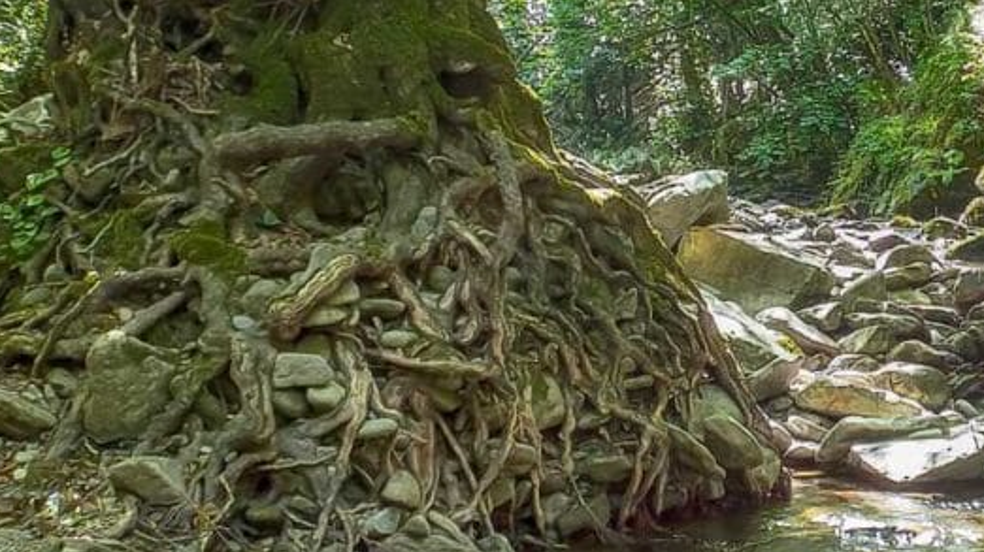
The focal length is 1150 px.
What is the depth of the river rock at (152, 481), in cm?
455.9
